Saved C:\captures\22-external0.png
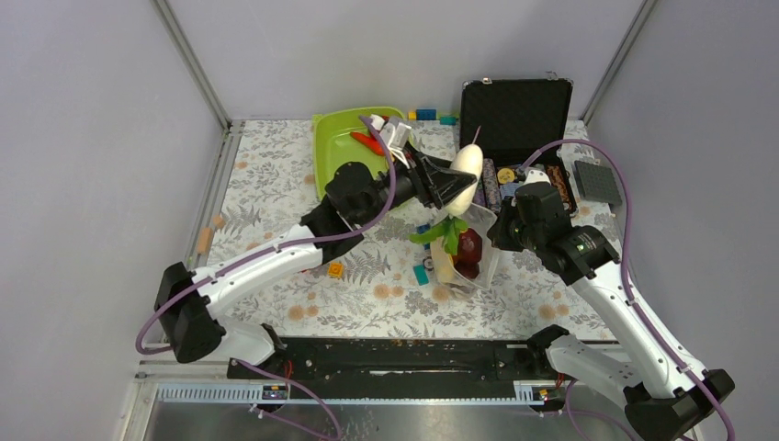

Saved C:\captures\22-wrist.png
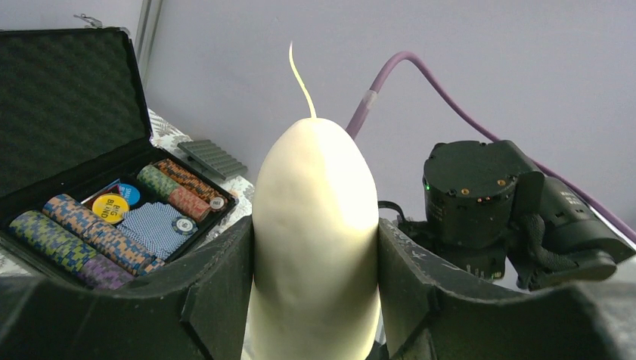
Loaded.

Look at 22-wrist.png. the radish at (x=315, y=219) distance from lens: 4.5 inches
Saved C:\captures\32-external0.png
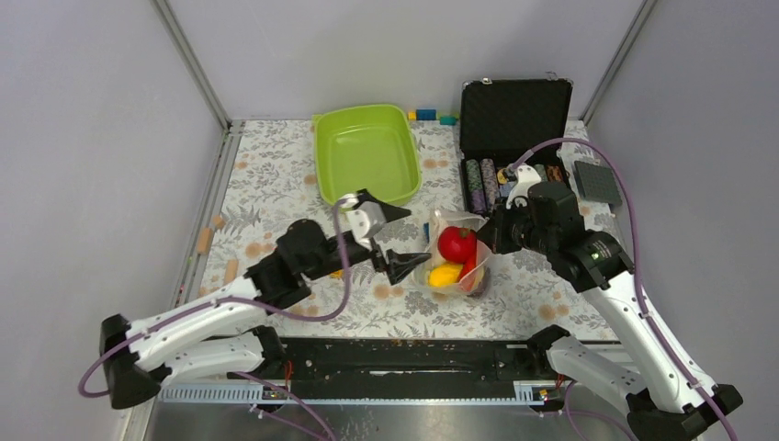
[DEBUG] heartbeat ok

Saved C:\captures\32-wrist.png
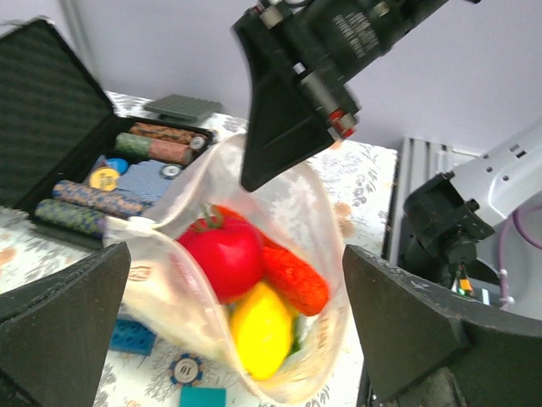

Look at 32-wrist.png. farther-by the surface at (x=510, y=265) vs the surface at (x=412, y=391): 17.6 inches
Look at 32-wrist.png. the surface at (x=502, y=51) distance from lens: 23.9 inches
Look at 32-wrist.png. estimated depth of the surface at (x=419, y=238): 17.3 inches
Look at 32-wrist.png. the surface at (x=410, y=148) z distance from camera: 28.6 inches
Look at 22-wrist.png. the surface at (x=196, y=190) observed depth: 23.9 inches
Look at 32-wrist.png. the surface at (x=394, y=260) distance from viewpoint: 21.0 inches
